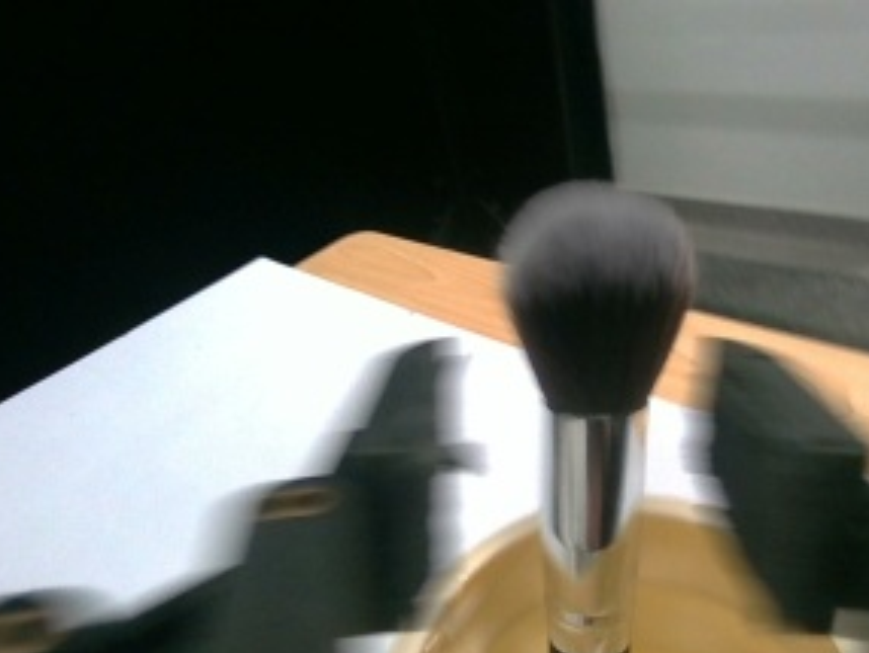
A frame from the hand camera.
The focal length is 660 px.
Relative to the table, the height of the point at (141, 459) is 0mm.
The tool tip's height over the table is 145mm.
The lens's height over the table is 212mm.
